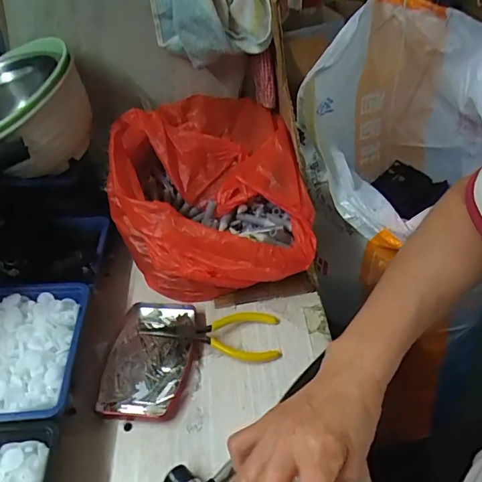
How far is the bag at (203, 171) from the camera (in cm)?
52.6
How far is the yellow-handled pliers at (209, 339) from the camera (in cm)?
43.9
